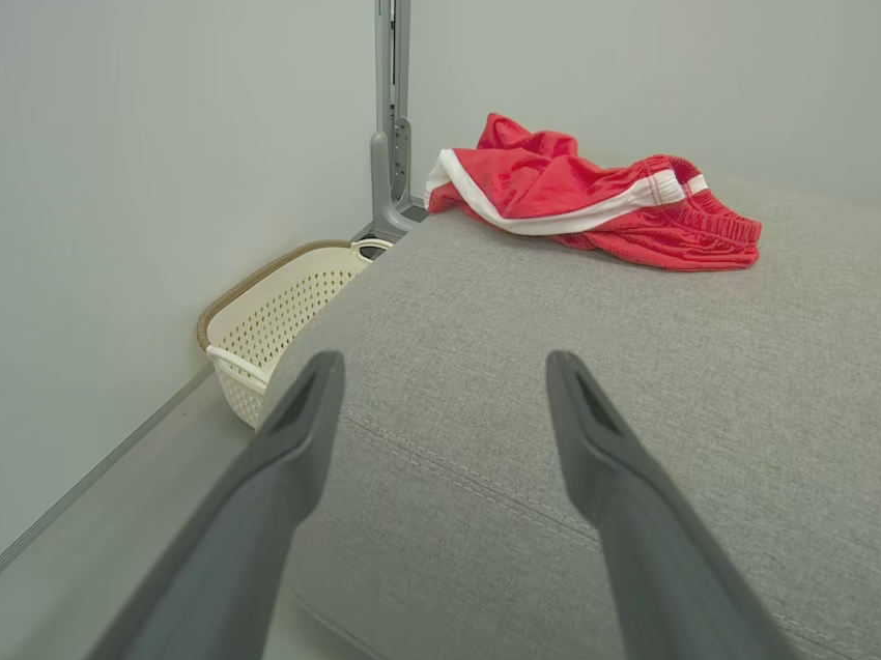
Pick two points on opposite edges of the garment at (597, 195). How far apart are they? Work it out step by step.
Actual span ≈ 26.1 cm
Edge pixels: (438, 158), (758, 234)
Apparent span = √((758 − 438)² + (234 − 158)²) = 329 px
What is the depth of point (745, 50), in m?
0.698
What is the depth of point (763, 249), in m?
0.386
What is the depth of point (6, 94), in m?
0.366
